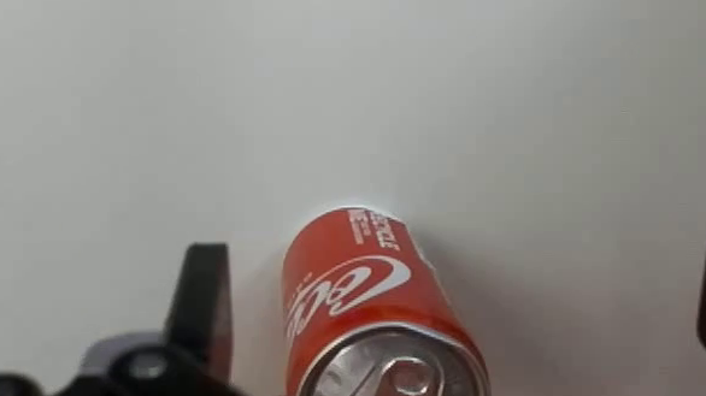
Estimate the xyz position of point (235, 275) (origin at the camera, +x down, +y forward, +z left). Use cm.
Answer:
(2.9, 33.4, 4.5)

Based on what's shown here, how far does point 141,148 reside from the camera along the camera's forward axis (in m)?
0.32

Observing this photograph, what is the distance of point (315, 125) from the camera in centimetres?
32.3

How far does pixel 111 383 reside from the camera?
111 mm

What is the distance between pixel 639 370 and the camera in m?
0.36

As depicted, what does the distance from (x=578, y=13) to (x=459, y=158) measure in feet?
0.22

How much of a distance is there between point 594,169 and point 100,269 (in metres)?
0.19

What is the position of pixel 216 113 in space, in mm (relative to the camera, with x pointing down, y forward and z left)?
(-31, 317, 50)

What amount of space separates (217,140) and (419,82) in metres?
0.08

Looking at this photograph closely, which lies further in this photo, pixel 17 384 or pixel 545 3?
pixel 545 3

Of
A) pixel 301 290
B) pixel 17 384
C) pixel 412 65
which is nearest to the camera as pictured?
pixel 17 384

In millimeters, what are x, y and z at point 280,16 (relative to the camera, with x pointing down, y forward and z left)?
(-65, 311, 26)

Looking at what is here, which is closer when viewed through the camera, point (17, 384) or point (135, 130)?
point (17, 384)

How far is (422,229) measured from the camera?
1.107 feet

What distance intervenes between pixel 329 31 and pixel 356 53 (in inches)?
0.49

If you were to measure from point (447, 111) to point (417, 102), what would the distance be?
0.46 inches

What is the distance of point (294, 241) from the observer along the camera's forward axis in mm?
330

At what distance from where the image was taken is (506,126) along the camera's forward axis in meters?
0.33

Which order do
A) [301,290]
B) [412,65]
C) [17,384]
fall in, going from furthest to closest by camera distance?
[412,65], [301,290], [17,384]

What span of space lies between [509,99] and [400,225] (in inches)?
2.41

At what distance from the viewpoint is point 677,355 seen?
1.193 feet

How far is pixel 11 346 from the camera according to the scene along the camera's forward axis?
1.088ft

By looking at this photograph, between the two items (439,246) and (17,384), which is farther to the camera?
(439,246)
